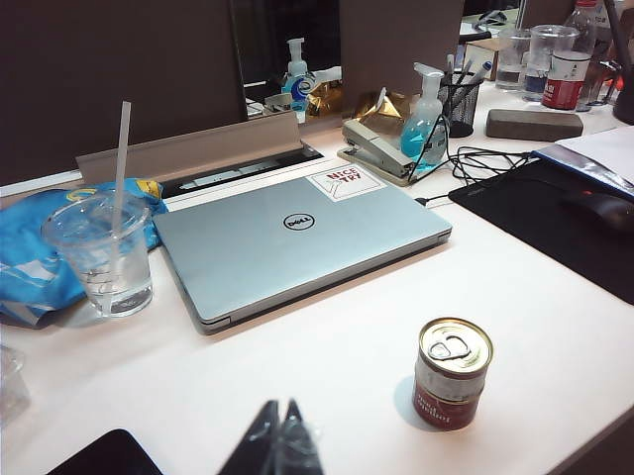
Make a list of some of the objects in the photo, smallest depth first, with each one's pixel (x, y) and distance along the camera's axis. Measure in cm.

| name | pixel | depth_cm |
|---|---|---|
| small tin can | [455, 355] | 33.1 |
| clear plastic cup | [14, 395] | 36.8 |
| clear plastic cup | [112, 268] | 43.0 |
| blue plastic bag | [35, 281] | 47.2 |
| silver dell laptop | [236, 258] | 51.1 |
| black computer mouse | [616, 214] | 56.0 |
| black mouse pad | [524, 202] | 63.6 |
| blue soap pump bottle | [419, 126] | 69.9 |
| beige stapler | [367, 148] | 73.3 |
| dark gray eraser block | [539, 126] | 80.6 |
| black mesh pen holder | [460, 100] | 81.7 |
| clear plastic cup | [545, 39] | 93.2 |
| blue soap pump bottle | [298, 81] | 99.2 |
| clear plastic cup | [514, 43] | 101.9 |

